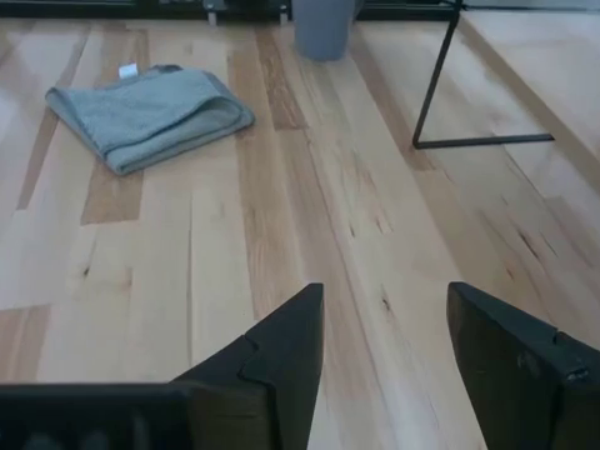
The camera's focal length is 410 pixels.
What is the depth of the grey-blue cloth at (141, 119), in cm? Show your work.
Physical span ≈ 15.8 cm
Opposite edges: (77, 133), (236, 100)
Span in the image = √((236 − 77)² + (133 − 100)²) = 162 px
Distance = focal length × physical span ÷ span in the image = 410 × 15.8 ÷ 162 = 40.0 cm
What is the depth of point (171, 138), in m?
0.399
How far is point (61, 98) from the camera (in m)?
0.418
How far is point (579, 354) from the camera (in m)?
0.065
